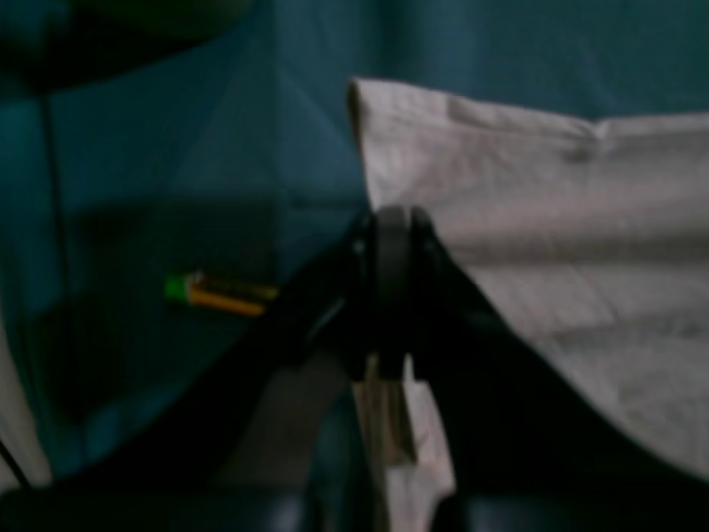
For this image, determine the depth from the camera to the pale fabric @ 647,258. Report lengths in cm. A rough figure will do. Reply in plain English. 17 centimeters.
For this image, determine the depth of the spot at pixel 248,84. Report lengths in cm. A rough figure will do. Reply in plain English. 17 centimeters.
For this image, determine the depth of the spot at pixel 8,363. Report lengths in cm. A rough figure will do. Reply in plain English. 19 centimeters.
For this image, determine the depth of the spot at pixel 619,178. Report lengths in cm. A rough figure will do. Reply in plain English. 16 centimeters.
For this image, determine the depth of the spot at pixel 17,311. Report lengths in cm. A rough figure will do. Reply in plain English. 18 centimeters.
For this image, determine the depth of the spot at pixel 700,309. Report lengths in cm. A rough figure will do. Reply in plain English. 17 centimeters.
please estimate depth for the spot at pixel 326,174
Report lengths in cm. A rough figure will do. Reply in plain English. About 17 centimeters from the camera.
